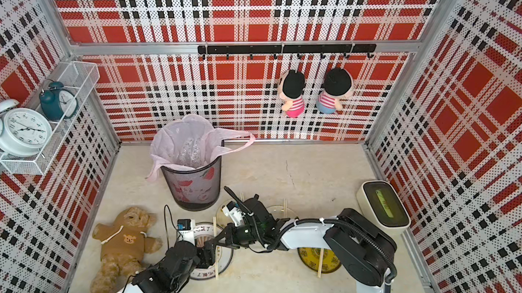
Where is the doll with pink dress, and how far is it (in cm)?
(292, 98), 99.1 cm
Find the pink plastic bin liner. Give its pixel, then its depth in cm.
(188, 142), 98.2 cm
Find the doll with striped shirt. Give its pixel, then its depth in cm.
(328, 101), 100.6 cm
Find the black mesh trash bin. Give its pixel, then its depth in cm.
(198, 189), 89.3 cm
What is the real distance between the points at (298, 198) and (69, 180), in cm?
83.8
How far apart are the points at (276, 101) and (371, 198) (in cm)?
52.8
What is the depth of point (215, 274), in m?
0.824
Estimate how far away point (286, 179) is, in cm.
111.8
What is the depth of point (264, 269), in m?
0.877
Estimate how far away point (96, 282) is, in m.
0.731
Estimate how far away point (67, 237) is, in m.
0.921
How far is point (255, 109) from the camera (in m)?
1.164
